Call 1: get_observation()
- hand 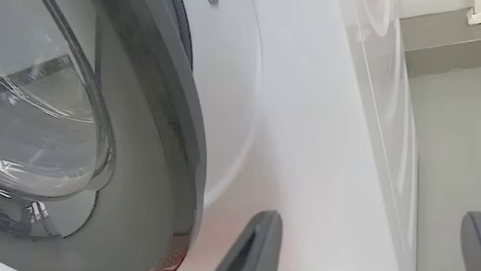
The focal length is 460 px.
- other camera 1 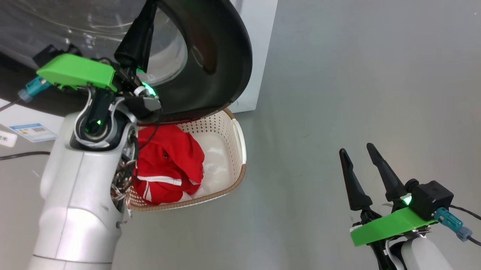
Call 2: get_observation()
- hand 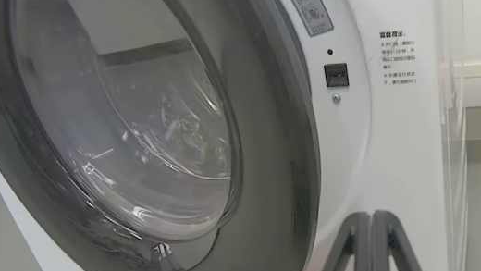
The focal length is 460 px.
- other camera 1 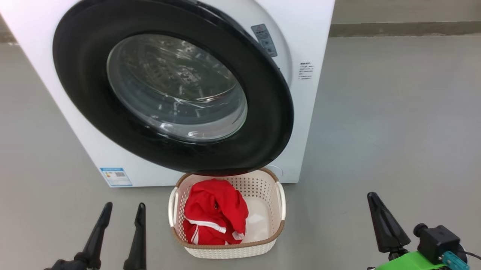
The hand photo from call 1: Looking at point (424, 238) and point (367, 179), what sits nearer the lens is point (367, 179).
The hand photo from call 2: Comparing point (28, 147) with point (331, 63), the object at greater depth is point (28, 147).
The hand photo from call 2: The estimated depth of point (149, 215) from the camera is 57.6 cm.
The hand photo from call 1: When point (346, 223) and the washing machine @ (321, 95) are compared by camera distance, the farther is point (346, 223).
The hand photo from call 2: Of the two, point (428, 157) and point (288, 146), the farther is point (428, 157).
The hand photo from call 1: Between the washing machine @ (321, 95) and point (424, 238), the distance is 38.5 cm.
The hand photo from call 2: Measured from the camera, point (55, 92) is 59.4 cm away.
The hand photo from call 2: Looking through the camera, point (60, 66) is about 58.7 cm away.
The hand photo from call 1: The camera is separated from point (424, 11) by 110.0 cm.
